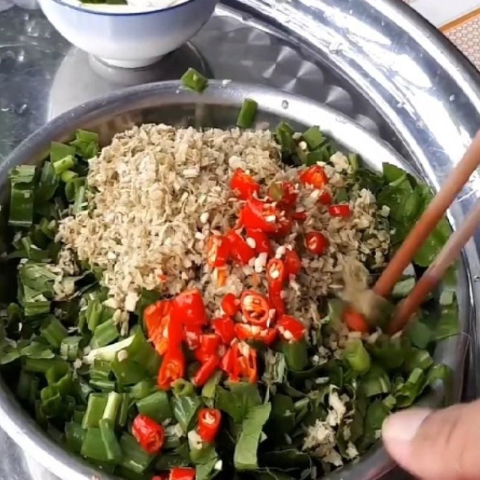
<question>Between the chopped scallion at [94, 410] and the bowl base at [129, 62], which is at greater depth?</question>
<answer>the bowl base</answer>
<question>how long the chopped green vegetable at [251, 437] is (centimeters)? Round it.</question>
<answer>3 cm</answer>
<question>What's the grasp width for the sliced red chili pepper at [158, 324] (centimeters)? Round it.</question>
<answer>1 cm</answer>
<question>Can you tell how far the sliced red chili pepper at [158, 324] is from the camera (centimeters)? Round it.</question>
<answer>63 cm</answer>
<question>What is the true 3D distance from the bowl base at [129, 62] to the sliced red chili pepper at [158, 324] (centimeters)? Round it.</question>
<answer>22 cm</answer>
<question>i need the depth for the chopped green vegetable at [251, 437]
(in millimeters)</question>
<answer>612 mm</answer>
